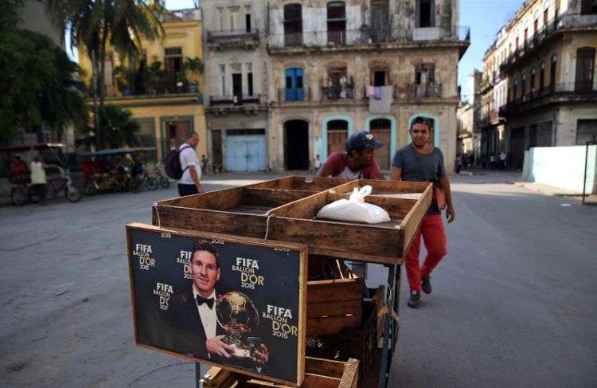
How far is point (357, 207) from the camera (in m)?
2.049
